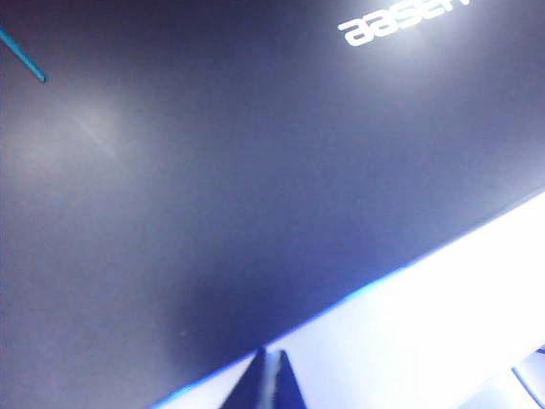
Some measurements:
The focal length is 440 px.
> Find the gripper displacement, left-right and up-down in the camera view, that aligns it with the lid at (x=240, y=140). Measure in cm. Digits only. Count right and up as positive.
(-1.4, +2.6)
> Give the along-axis distance from the fingertip plane to the lid at (x=240, y=140). Measure in cm. Digits only.
5.6
